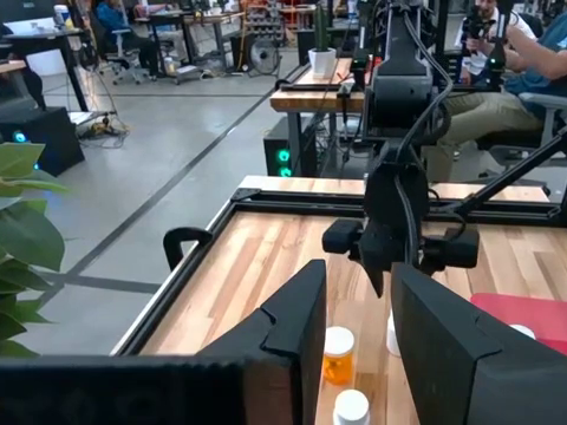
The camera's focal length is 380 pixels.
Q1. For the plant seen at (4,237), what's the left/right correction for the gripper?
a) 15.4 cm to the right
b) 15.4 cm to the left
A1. b

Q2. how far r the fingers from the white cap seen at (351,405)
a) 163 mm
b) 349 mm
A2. b

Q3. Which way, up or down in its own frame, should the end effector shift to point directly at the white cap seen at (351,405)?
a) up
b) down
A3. b

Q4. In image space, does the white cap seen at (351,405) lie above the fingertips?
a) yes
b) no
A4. b

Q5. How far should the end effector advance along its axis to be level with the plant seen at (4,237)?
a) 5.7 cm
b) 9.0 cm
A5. a

